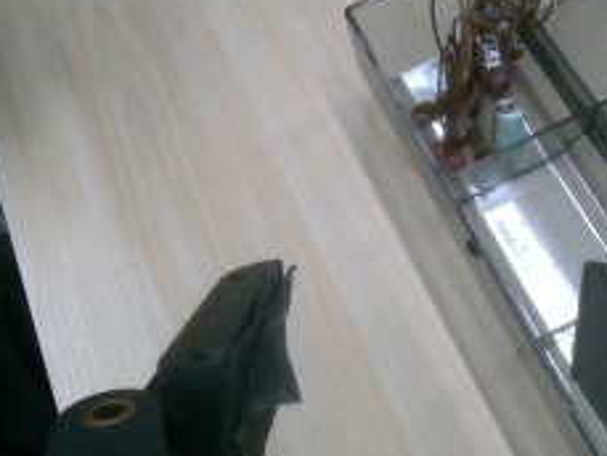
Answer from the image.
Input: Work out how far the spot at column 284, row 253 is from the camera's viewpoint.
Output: 21.7 centimeters.
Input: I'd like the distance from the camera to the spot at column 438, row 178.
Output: I'd say 16.6 centimeters.
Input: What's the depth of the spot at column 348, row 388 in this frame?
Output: About 19.3 centimeters.
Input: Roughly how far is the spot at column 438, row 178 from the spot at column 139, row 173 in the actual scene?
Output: It's about 13.1 centimeters.
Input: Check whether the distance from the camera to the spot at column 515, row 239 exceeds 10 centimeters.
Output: Yep
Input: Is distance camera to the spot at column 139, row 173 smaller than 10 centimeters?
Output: Nope
